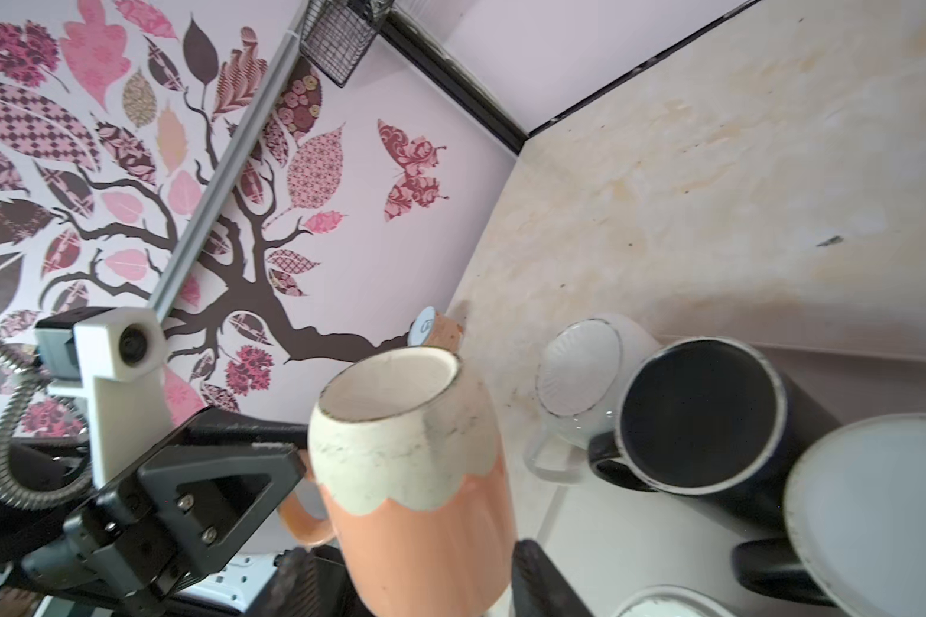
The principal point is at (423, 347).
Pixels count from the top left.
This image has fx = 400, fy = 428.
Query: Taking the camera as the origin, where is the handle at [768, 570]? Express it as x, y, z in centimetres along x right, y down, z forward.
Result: [15.9, 9.7, 17.6]
